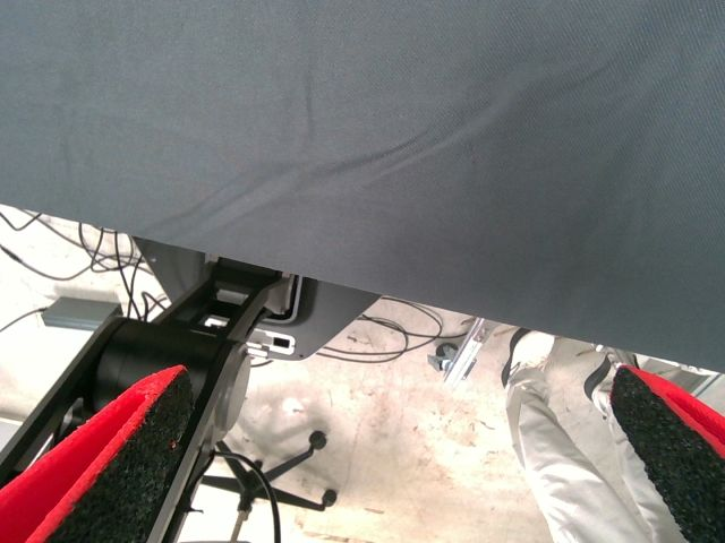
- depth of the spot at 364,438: 164cm.
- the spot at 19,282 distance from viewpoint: 131cm.
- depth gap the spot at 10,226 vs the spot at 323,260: 98cm.
